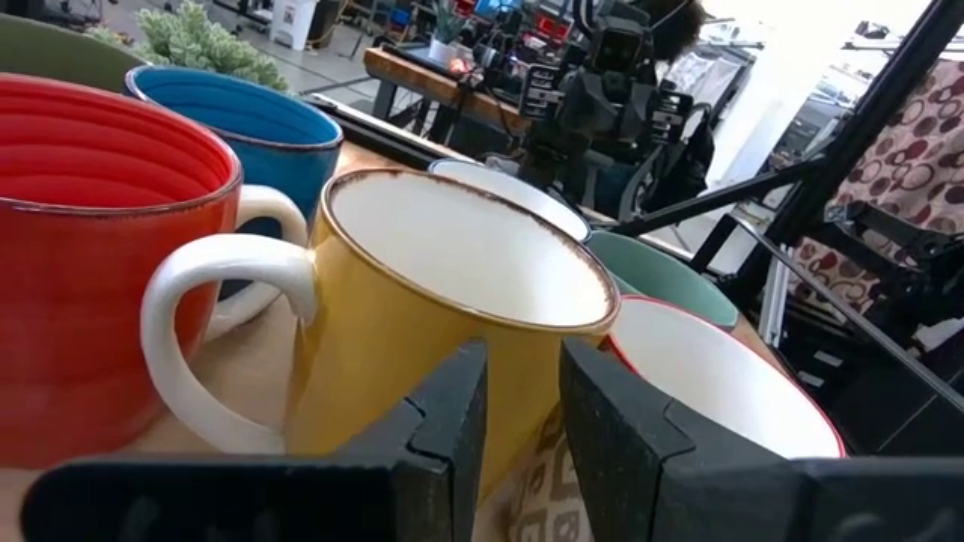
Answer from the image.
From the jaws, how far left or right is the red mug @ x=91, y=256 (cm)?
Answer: 10.5 to the left
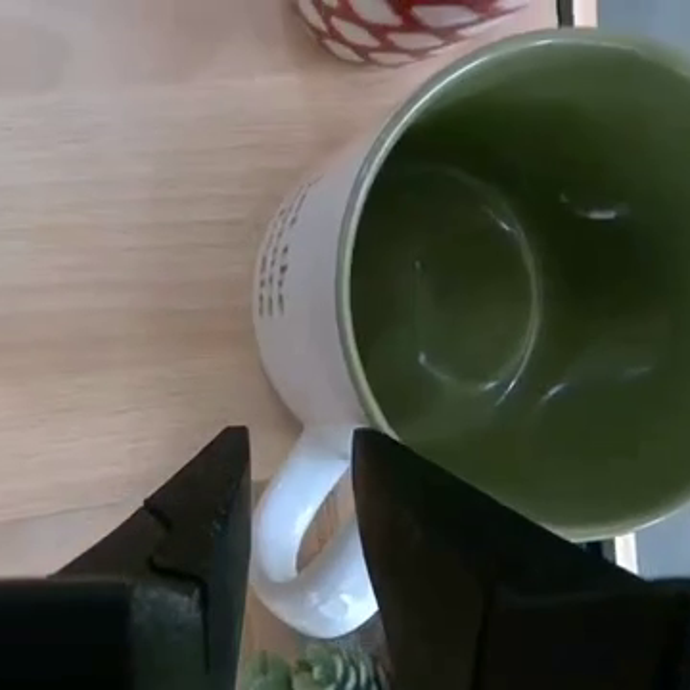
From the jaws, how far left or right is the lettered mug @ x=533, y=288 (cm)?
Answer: 6.8 to the right
